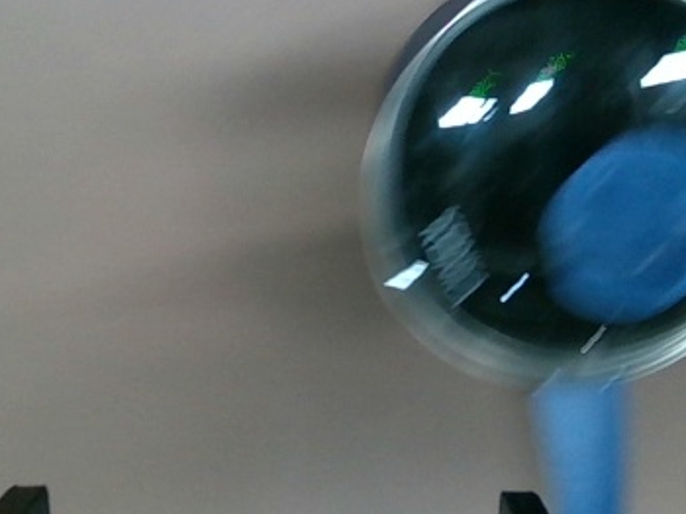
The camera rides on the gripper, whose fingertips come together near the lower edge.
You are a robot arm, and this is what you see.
Operator: What move in the gripper's own frame would carry the fingertips to the lid at x=516, y=171 in centimeters?
Robot: 7.9 to the right, 6.8 up, 11.7 forward
Operator: Distance, please: fingertips to the knob at x=641, y=224. Measure in centimeters. Number only.
Robot: 15.9
